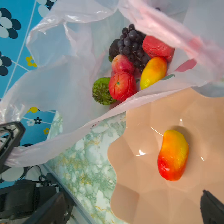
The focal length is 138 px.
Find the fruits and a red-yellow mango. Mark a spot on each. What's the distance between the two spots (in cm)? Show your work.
Fruits: pixel (128, 68), depth ≈ 34.1 cm
Red-yellow mango: pixel (154, 71), depth ≈ 29.2 cm
Offset across the image ≈ 5.9 cm
Depth offset = 34.1 − 29.2 = 4.9 cm
Distance = √(offset across the image² + depth offset²) = √(5.9² + 4.9²) = 7.7 cm
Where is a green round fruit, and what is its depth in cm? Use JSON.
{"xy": [101, 92], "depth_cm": 36.0}
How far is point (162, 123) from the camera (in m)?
0.277
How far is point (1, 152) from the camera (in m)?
0.185
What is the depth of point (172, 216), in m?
0.228
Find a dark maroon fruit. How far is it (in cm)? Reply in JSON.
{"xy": [113, 48], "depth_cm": 38.5}
